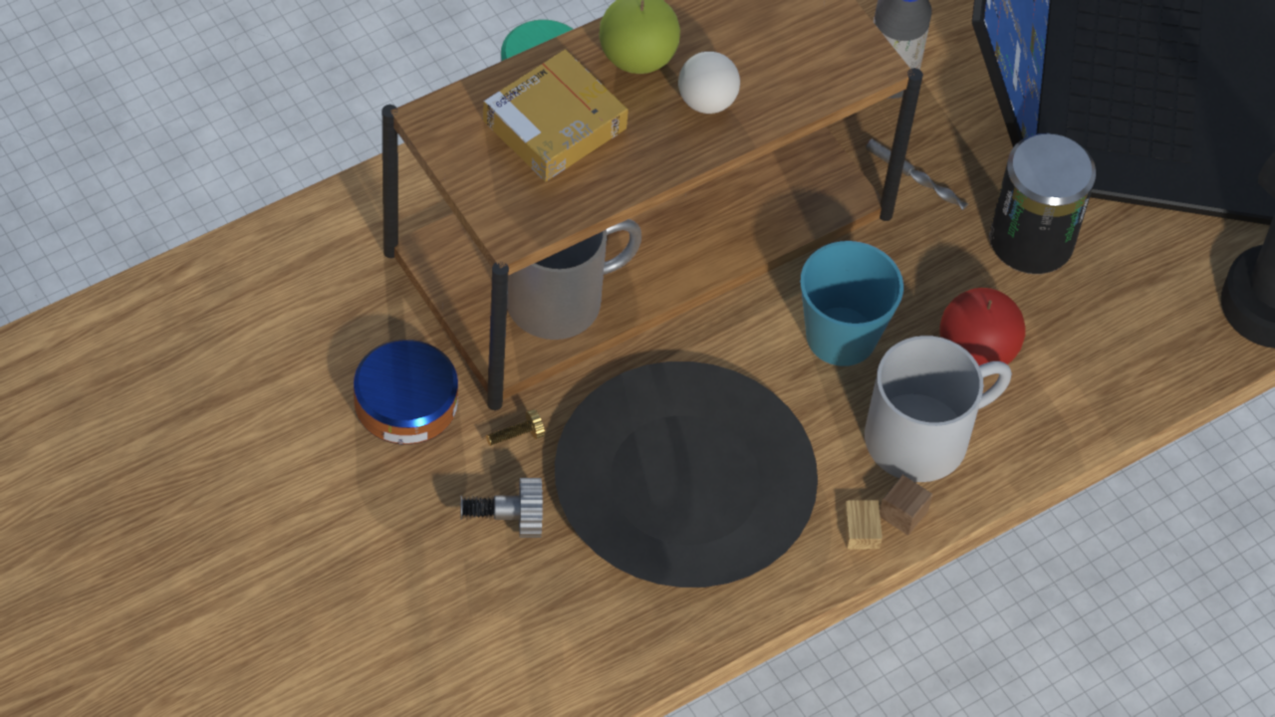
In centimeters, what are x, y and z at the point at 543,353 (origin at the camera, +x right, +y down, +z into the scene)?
(-7.8, -0.5, 269.4)

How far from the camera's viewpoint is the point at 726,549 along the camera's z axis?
2.61m

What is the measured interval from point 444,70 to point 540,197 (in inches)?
49.57

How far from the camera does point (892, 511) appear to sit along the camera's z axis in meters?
2.62

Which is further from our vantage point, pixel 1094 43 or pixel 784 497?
pixel 1094 43

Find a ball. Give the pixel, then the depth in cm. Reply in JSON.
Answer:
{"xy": [708, 82], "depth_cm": 257.1}

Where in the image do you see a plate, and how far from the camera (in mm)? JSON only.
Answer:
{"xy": [685, 474], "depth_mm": 2651}

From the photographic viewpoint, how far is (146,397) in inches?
104.92

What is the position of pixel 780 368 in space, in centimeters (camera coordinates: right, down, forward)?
(11.9, 0.9, 271.7)

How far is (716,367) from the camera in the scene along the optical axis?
2.69 metres

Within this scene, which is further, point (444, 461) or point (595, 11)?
point (595, 11)

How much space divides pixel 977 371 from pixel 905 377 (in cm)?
8.1

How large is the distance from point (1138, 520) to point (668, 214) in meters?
0.94

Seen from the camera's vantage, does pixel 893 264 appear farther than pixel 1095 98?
No

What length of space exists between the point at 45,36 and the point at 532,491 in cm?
142.3

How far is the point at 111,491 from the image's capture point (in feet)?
8.58

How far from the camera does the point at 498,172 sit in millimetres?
2565

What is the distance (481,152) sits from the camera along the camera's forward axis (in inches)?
101.38

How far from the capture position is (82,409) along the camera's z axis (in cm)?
265.5
